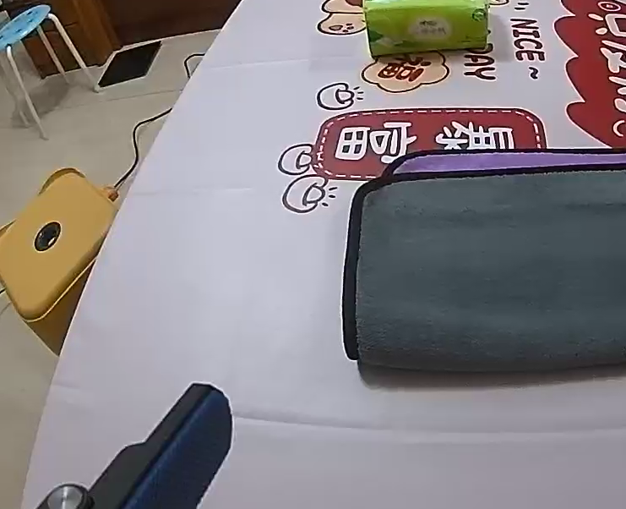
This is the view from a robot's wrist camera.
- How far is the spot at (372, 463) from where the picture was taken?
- 31.2 cm
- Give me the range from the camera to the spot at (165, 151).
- 53.9 cm
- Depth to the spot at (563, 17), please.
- 54.5 cm
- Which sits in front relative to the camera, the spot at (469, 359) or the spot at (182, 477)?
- the spot at (182, 477)
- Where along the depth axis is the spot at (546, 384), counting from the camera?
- 31.1 cm
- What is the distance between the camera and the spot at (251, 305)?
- 40.3 cm
